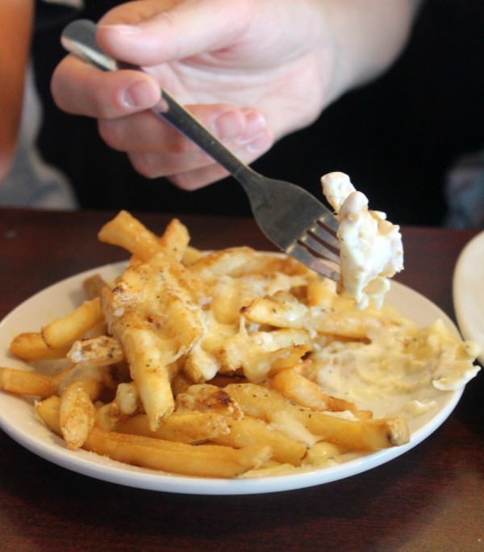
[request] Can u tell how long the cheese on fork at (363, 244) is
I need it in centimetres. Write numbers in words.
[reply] five centimetres
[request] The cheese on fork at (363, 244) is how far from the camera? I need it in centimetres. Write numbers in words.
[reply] forty-one centimetres
